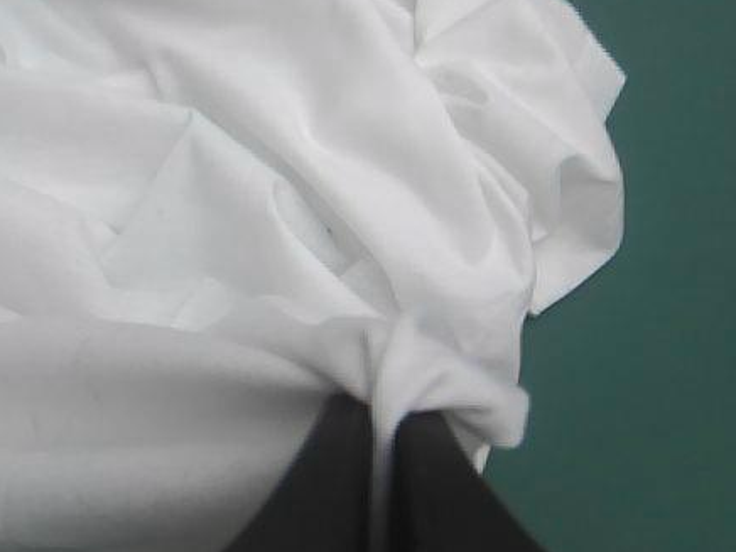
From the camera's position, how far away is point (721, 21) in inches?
14.40

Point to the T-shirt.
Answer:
[173,174]

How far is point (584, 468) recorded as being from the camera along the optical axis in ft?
1.016

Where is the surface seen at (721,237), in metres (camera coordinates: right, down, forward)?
(0.143, -0.016, 0.337)

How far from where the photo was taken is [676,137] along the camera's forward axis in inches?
13.71

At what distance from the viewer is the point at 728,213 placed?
1.115 ft

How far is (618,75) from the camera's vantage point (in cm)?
35.1

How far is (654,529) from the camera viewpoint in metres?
0.305

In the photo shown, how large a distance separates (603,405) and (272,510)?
0.250 meters

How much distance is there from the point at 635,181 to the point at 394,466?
0.271 meters

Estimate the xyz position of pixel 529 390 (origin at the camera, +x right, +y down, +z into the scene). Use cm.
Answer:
(6.1, 4.3, 31.7)

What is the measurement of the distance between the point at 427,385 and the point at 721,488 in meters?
0.234

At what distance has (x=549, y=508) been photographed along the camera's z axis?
1.002ft

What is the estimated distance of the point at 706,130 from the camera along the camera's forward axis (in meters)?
0.350

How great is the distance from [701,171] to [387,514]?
0.283 meters
